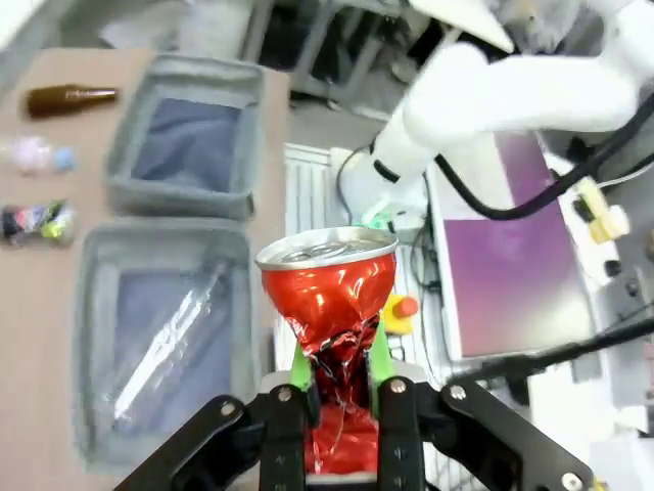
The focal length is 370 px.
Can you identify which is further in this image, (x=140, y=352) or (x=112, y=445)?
(x=140, y=352)

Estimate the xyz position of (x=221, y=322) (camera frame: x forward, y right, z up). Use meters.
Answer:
(0.484, -0.145, -0.097)

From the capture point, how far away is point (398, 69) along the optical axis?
2164 millimetres

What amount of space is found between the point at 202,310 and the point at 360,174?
419 millimetres

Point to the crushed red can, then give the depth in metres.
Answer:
(329,292), 0.118 metres

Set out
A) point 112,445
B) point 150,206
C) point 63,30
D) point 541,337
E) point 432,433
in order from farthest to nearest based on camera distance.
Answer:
point 63,30
point 541,337
point 150,206
point 112,445
point 432,433

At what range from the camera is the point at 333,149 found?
852 mm

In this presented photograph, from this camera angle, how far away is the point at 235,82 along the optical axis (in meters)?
0.611

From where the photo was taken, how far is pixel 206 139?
0.596 meters

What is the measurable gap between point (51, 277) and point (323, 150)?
0.639m

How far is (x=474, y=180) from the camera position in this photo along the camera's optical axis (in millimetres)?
874

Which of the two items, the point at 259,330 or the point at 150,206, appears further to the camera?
the point at 150,206

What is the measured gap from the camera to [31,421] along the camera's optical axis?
0.336m

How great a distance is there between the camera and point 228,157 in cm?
59.6

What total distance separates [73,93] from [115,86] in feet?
0.338

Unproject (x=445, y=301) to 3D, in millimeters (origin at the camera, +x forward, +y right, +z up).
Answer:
(754, 249, -106)

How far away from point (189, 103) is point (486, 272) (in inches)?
27.66

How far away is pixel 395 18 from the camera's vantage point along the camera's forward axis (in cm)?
150.8
